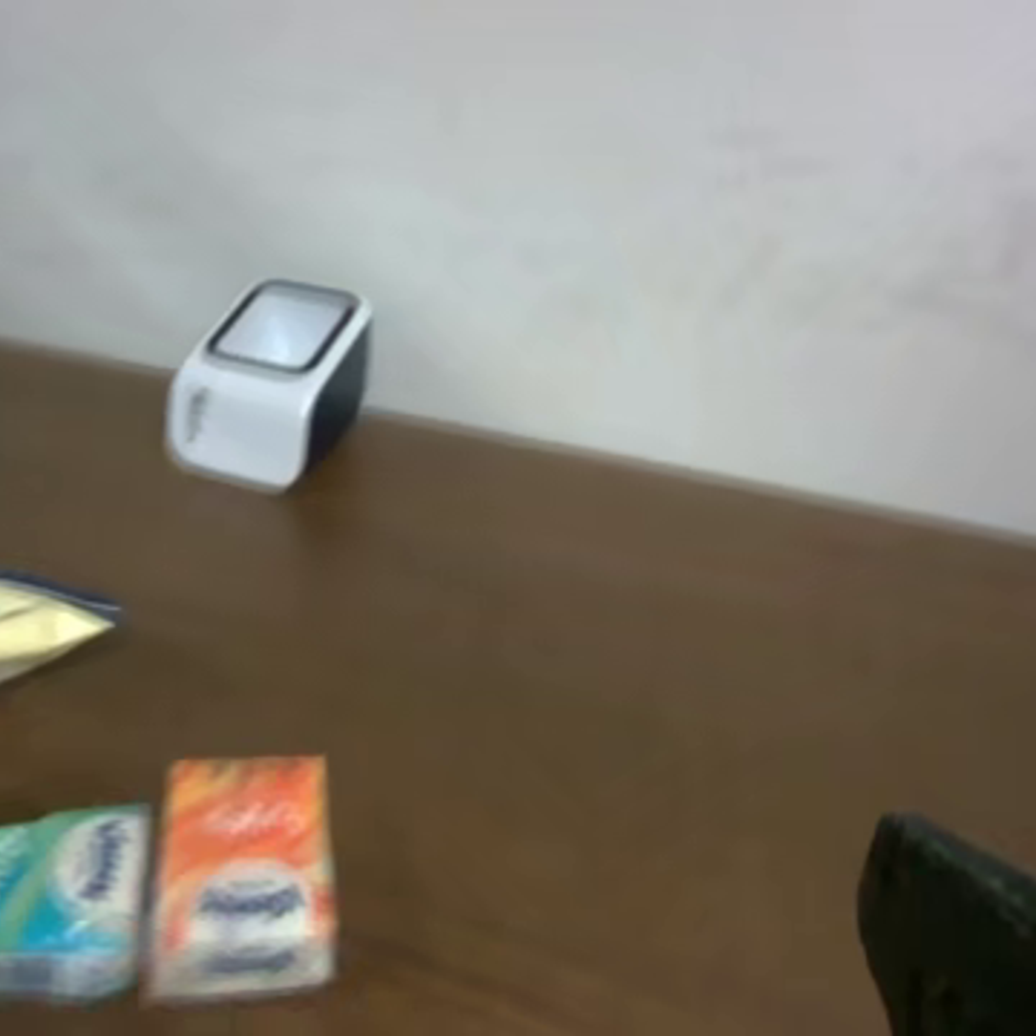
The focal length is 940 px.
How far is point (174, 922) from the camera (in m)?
0.264
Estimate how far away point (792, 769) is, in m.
0.379
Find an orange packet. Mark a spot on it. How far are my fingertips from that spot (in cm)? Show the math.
Where the fingertips would meet: pixel (404, 857), depth ≈ 9.5 cm
Orange packet: pixel (246, 916), depth ≈ 26.7 cm
Forward = object depth - fingertip depth = 26.7 - 9.5 = 17.2 cm
Right of the fingertips ≈ -4.6 cm
Down from the fingertips ≈ 8.0 cm
Distance = √(forward² + right² + down²) = √(17.2² + (-4.6)² + 8.0²) = 19.5 cm
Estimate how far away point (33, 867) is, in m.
0.275
